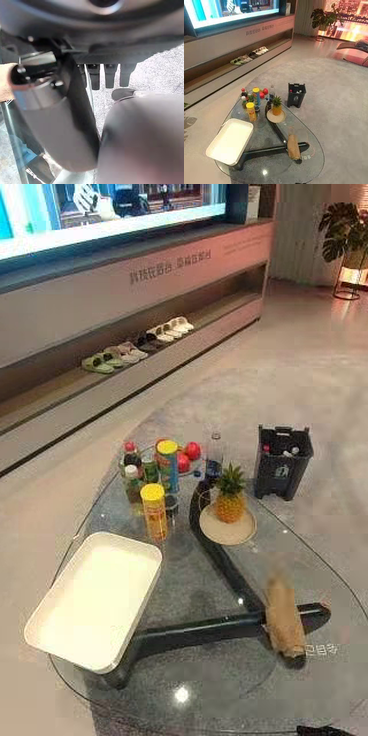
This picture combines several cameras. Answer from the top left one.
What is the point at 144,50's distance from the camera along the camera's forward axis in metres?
0.060

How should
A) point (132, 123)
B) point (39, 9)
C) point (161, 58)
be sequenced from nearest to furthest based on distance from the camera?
point (39, 9), point (132, 123), point (161, 58)

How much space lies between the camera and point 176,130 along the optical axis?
0.084 m

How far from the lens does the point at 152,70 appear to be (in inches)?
22.98

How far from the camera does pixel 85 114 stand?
72 mm

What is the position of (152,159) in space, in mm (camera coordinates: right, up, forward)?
(36, -40, 66)

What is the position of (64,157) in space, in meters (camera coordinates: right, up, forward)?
(-0.020, -0.047, 0.084)

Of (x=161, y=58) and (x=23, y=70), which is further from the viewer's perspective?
(x=161, y=58)

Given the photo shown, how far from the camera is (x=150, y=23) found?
0.045m

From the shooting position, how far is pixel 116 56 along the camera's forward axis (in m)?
0.067

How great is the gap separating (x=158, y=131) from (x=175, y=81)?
23.72 inches

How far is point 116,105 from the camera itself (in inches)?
4.60

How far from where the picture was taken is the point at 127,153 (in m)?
0.072

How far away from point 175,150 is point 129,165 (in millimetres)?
31

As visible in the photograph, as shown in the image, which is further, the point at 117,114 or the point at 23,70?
the point at 117,114

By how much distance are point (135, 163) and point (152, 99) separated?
68 millimetres

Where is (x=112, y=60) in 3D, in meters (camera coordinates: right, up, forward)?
(0.013, 0.019, 0.070)

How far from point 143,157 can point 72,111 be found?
51 millimetres

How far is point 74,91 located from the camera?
0.064m

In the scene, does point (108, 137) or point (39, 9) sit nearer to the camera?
point (39, 9)

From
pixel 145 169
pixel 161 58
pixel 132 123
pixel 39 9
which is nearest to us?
pixel 39 9

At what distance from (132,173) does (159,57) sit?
635 millimetres
